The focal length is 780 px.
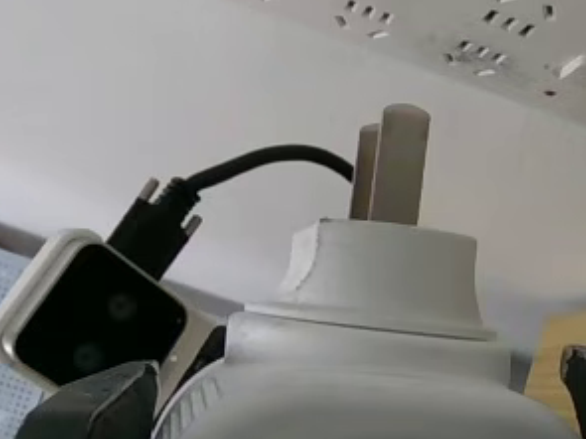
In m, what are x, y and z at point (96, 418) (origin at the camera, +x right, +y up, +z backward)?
(-0.020, -0.021, -0.078)

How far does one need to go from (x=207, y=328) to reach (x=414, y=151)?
0.152 metres

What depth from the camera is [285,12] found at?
292 millimetres

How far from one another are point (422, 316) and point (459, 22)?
0.613ft

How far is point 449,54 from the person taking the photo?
281 mm

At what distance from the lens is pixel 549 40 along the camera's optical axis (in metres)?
0.249

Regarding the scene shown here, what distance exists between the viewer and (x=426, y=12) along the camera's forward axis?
25.8 centimetres

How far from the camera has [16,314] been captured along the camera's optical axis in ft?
0.732

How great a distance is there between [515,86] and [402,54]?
0.043m

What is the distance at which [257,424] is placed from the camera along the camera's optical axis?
7.9cm

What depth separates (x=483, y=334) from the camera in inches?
3.62

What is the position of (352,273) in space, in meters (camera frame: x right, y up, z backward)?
(0.007, -0.007, -0.092)

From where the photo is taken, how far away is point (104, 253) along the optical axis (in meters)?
0.233

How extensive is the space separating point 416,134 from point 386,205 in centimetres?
1.1

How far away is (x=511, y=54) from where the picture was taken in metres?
0.266

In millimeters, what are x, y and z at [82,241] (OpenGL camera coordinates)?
(-63, -7, -232)
